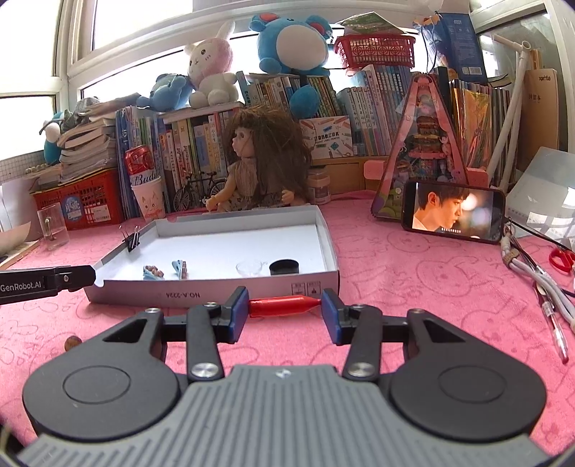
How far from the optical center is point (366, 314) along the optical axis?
89mm

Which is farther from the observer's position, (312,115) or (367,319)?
(312,115)

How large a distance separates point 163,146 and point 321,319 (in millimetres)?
597

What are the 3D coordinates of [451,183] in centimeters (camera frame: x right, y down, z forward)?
(25.1, -6.8, 34.3)

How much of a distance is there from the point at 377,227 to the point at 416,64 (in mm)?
506

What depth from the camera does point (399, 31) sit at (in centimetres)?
47.9

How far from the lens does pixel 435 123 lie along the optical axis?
34.9 centimetres

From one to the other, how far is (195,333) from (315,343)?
149 mm

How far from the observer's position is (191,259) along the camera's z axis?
0.364 meters

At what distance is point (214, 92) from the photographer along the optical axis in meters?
0.591

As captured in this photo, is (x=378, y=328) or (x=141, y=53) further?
(x=141, y=53)

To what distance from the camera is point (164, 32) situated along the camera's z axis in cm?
63.4

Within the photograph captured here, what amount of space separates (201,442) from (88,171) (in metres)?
0.762

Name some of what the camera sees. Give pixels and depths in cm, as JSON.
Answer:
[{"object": "phone", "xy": [453, 210], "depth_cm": 34.4}]

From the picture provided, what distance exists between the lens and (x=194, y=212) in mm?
615

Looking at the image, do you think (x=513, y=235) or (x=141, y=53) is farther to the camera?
(x=141, y=53)

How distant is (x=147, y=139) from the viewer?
0.602 meters

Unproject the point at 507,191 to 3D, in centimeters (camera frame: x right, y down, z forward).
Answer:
(56.3, -9.5, 49.8)
